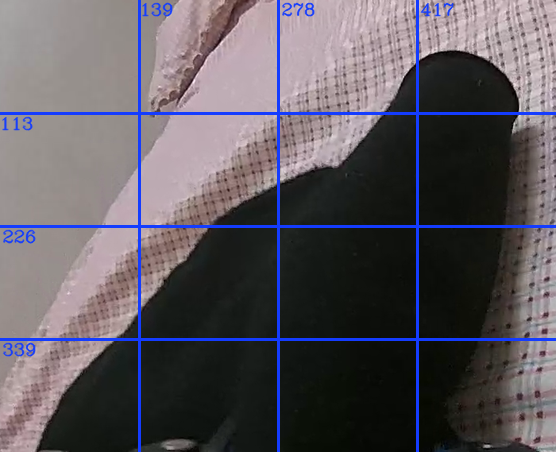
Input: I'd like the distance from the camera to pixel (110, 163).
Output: approximately 76.6 in
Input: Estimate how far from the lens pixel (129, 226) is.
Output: approximately 23.8 in
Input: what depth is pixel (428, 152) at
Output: approximately 6.4 in
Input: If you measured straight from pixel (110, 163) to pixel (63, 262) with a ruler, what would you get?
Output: approximately 15.7 in
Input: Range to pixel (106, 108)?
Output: approximately 78.6 in
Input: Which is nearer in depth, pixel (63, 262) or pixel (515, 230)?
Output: pixel (515, 230)
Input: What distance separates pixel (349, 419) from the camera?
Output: approximately 4.3 in
